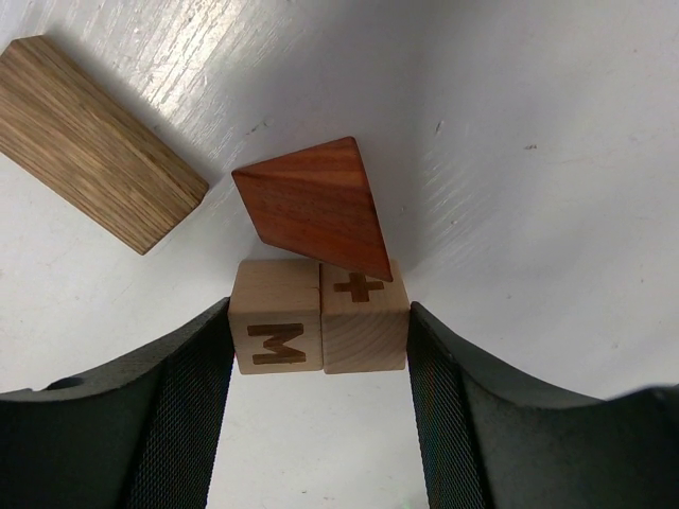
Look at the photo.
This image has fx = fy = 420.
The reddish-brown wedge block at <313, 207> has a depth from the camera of 11.5 cm.
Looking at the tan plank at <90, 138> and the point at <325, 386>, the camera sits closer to the tan plank at <90, 138>.
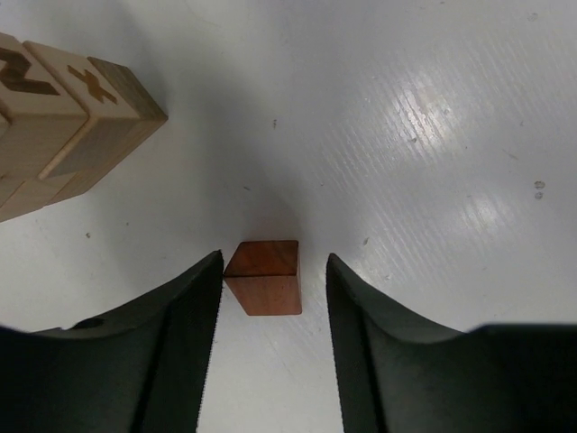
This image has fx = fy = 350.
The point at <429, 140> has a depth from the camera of 16.0 cm.
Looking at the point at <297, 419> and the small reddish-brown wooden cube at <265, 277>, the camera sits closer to the small reddish-brown wooden cube at <265, 277>.
